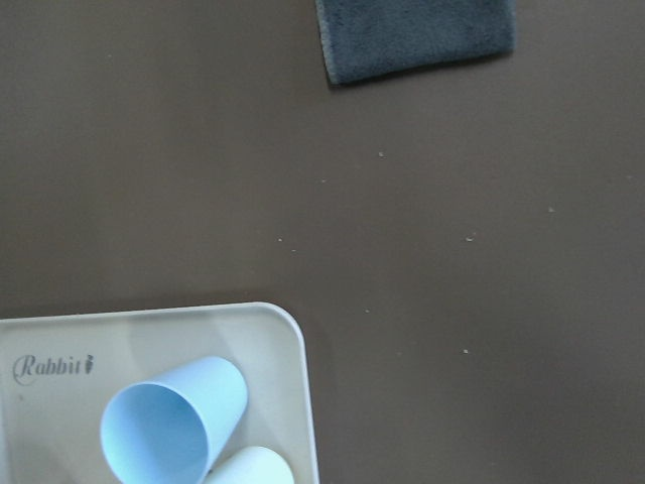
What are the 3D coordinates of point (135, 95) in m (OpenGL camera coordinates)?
(-0.148, 0.114, -0.367)

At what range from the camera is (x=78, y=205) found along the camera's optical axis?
0.39m

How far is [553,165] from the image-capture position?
0.30 metres

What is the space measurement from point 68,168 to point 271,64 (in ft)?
0.64

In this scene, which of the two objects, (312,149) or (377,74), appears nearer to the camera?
(377,74)

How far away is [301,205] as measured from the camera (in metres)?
0.34

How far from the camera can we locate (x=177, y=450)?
32.8cm

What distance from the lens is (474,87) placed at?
0.31m

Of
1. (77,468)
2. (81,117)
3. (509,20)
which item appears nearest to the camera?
(509,20)

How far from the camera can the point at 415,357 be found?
32.9 centimetres

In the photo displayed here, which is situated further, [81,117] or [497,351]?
[81,117]

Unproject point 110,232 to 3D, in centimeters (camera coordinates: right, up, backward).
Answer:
(-17.5, 0.7, -38.2)

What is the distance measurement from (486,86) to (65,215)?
1.130 feet

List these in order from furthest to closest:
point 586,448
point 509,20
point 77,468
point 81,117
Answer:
point 77,468, point 81,117, point 586,448, point 509,20

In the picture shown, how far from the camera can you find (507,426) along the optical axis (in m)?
0.32

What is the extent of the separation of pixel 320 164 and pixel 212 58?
0.382 feet

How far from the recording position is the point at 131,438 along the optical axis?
1.027 feet

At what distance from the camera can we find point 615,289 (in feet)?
0.97

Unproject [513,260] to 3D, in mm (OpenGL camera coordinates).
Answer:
(126, -13, -309)

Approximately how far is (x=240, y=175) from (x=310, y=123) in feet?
0.22

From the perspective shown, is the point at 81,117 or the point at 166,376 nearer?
the point at 166,376

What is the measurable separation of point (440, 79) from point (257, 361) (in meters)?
0.24

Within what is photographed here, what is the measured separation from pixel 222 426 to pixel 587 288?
25.6 centimetres
